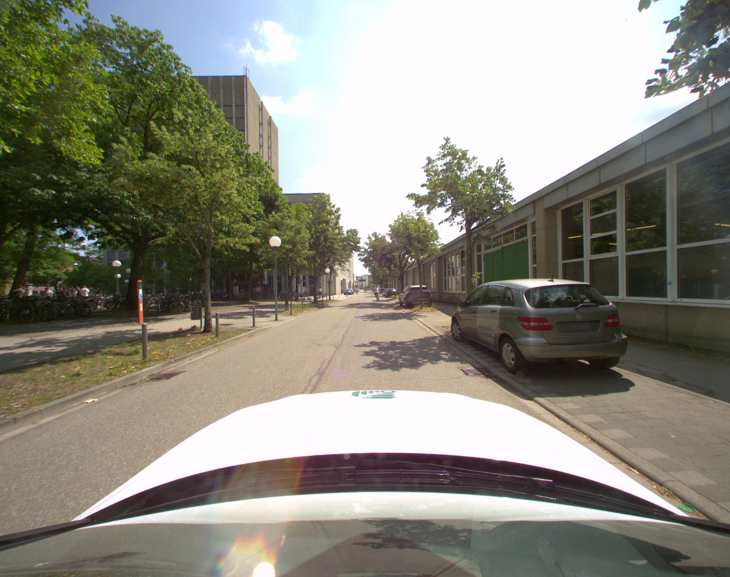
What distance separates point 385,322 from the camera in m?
11.9

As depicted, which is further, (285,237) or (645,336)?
(285,237)

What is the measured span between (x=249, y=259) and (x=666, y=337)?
91.0ft

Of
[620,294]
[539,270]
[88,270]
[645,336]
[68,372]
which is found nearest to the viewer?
[68,372]

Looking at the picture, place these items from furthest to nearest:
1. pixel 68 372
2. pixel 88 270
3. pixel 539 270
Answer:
pixel 88 270, pixel 539 270, pixel 68 372

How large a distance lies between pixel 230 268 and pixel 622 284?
27.6 m

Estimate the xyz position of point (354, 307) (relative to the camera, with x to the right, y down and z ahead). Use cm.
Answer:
(-127, 164, 2172)

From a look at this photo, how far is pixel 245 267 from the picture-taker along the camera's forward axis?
2704 centimetres

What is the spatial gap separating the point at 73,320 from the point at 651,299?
22.7m

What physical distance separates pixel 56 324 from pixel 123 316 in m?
3.78

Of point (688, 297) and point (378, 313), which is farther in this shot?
point (378, 313)

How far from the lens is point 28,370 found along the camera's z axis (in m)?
4.99

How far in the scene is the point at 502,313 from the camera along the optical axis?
491cm

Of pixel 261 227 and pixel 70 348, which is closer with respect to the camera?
pixel 70 348

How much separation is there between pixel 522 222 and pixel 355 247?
1831cm

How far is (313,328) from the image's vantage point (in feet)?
35.0

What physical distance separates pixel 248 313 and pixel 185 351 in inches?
413

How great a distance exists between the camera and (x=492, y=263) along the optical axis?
15.0 metres

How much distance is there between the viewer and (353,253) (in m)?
29.9

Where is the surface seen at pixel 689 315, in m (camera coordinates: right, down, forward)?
(6.60, 0.58, 5.66)

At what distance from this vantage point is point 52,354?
621 cm

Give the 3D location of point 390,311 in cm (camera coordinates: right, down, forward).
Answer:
(136, 157, 1790)

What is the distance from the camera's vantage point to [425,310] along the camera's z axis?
16.8 m
